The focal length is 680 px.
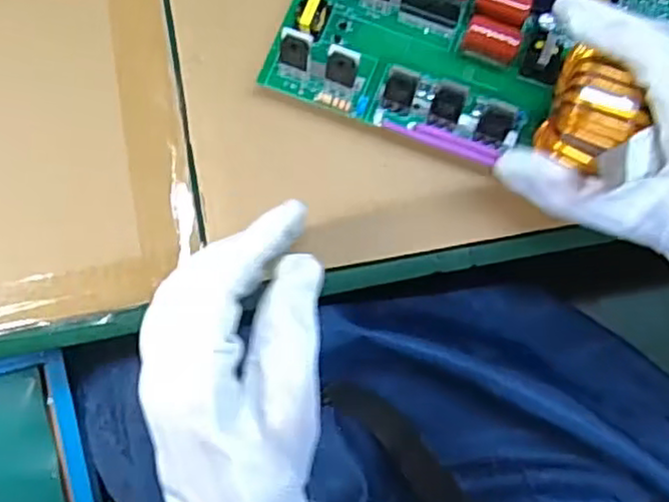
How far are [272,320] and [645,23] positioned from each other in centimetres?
19.4

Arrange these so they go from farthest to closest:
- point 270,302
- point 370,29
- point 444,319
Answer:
1. point 444,319
2. point 370,29
3. point 270,302

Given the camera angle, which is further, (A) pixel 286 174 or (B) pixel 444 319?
(B) pixel 444 319

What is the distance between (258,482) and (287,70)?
190 mm

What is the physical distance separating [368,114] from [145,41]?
0.13 m

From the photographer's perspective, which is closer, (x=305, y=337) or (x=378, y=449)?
(x=305, y=337)

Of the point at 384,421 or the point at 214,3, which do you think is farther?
the point at 384,421

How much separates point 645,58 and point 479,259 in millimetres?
135

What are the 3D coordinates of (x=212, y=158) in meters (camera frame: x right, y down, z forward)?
(-0.063, -0.049, 0.359)

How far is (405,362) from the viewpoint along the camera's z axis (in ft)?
1.35

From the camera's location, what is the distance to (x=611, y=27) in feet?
0.87

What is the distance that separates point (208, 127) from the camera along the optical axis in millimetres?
361

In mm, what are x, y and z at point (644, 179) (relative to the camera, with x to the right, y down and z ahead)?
(130, -30, 275)

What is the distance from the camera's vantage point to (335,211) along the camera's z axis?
1.161ft

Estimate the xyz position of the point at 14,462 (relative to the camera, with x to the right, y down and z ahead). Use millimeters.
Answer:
(-328, 215, 738)

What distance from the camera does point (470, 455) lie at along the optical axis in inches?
17.50

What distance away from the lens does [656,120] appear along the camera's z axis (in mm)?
263

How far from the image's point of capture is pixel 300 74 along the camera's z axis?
33.5 centimetres

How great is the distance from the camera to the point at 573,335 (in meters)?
0.46

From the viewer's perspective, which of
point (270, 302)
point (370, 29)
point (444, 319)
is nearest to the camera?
point (270, 302)

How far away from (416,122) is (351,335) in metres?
0.14

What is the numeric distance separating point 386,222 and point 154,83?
14.4 centimetres

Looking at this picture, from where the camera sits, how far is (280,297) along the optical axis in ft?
0.93
